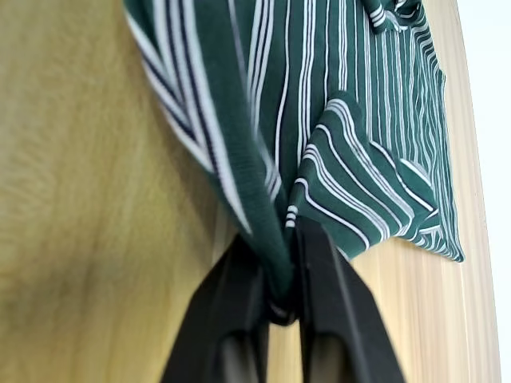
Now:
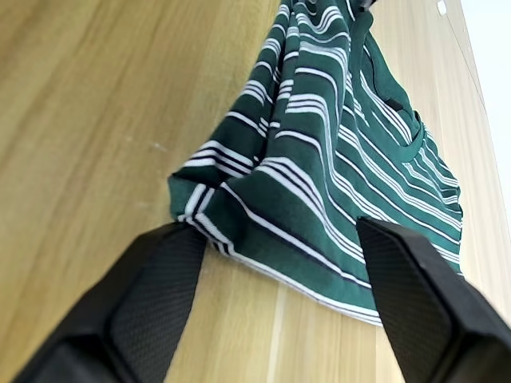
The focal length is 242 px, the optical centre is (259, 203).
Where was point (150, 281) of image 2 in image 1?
on the gripper
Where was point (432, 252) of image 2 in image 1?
on the gripper
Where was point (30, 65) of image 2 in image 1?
out of view
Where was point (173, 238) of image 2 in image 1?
on the gripper
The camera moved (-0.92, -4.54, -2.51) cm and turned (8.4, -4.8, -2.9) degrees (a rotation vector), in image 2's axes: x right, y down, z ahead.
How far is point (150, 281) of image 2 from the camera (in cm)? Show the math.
In image 1: it moves with the camera, so can't triangulate
Estimated depth ≈ 6.4 cm
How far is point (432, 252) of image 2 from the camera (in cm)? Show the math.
In image 1: it moves with the camera, so can't triangulate
Estimated depth ≈ 6.6 cm
